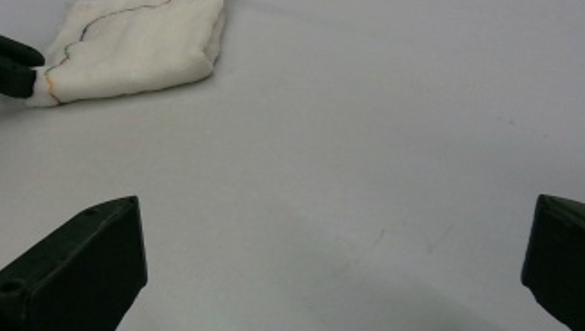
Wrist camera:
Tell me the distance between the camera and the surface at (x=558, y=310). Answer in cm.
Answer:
Roughly 7.8 cm from the viewpoint.
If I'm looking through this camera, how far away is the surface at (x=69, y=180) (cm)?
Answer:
21.2 cm from the camera.
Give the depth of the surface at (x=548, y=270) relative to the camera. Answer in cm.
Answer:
It's about 8.0 cm away.
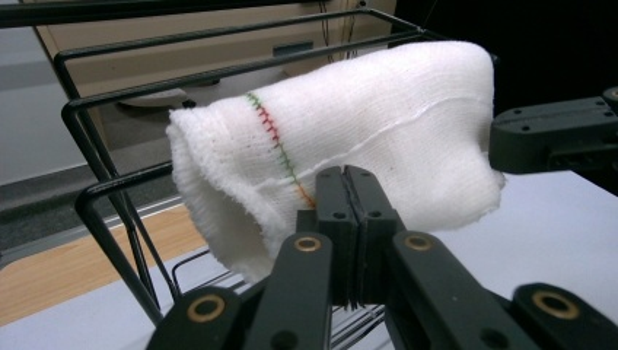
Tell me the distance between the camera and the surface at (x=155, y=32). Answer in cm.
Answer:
Roughly 113.3 cm from the viewpoint.
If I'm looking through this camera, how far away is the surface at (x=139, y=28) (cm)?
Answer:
110.1 cm from the camera.
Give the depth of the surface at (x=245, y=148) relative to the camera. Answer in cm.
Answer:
It's about 9.5 cm away.
